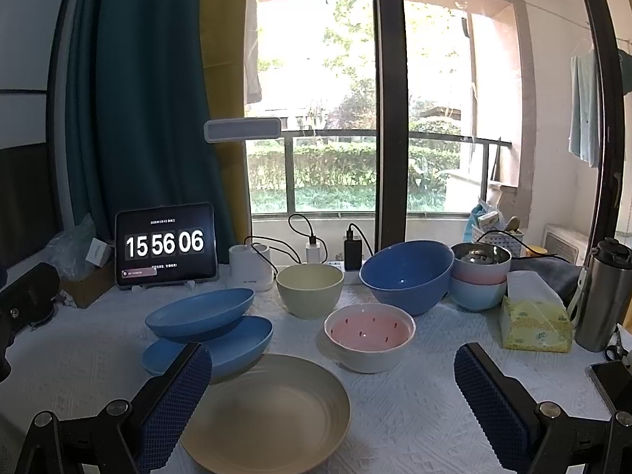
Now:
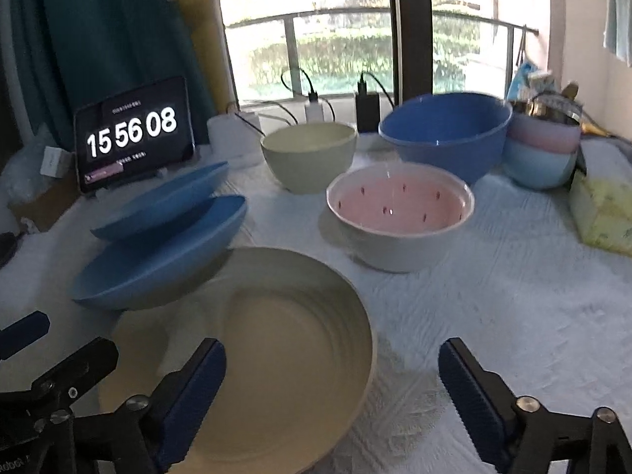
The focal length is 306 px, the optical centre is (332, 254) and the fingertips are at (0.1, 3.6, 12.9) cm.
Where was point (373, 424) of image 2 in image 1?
[350, 453]
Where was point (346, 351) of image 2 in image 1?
[334, 415]
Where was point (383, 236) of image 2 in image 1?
[358, 352]
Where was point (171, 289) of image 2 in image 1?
[221, 377]
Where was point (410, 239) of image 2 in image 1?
[375, 354]
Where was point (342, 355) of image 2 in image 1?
[331, 417]
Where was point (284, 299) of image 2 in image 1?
[296, 387]
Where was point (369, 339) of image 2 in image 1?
[348, 409]
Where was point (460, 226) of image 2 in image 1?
[406, 344]
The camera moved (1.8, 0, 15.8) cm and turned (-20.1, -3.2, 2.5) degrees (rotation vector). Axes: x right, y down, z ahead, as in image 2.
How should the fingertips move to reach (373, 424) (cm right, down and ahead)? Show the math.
In image 1: (350, 453)
Lens distortion: too large to triangulate
Depth ~ 15.5 cm
Right of the camera ~ 2.4 cm
Down from the camera ~ 9.7 cm
From the fingertips = (right, down, depth) - fingertips = (2.4, 9.7, 15.5) - (0.1, 3.6, 12.9) = (2.3, 6.1, 2.6) cm
Would the fingertips close on that exact spot? no
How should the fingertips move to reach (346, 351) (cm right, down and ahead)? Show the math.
In image 1: (334, 415)
Lens distortion: too large to triangulate
Depth ~ 18.9 cm
Right of the camera ~ 0.9 cm
Down from the camera ~ 6.2 cm
From the fingertips = (right, down, depth) - fingertips = (0.9, 6.2, 18.9) - (0.1, 3.6, 12.9) = (0.8, 2.6, 6.0) cm
Would the fingertips close on that exact spot? no
